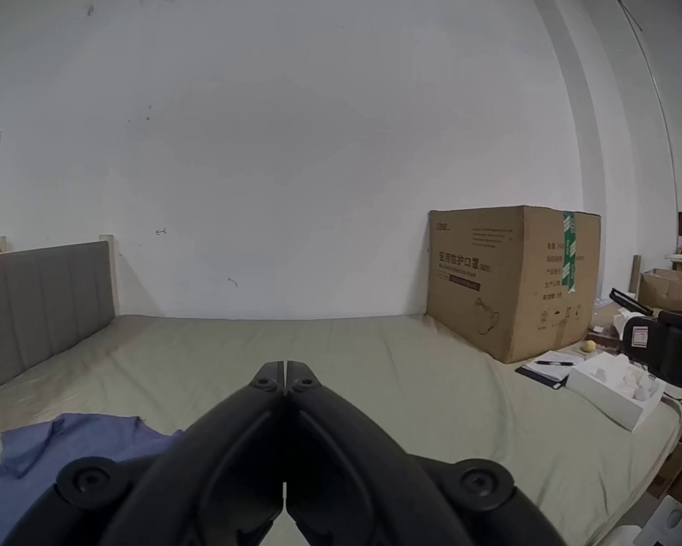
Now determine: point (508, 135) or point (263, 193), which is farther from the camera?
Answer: Point (508, 135)
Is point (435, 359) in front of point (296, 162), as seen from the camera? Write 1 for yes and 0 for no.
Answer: 1
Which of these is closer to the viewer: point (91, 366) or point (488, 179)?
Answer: Point (91, 366)
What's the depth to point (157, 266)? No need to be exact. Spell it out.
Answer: One hundred nine centimetres
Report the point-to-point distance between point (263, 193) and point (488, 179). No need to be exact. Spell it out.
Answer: One hundred sixteen centimetres
